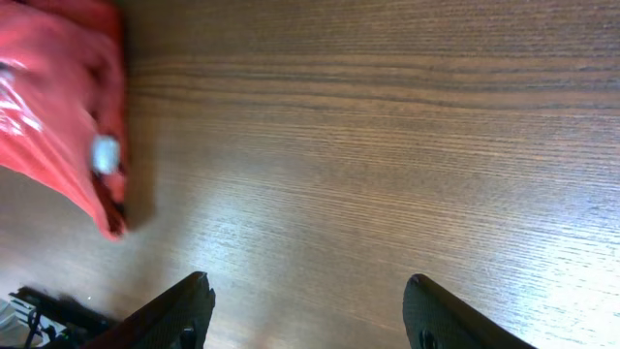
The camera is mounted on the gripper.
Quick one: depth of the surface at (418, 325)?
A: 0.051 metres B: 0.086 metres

B

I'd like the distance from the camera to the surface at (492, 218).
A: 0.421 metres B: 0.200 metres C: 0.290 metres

B

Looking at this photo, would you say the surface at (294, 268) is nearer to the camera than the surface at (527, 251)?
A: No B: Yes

A

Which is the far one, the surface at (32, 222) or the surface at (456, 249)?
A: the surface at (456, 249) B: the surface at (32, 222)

B

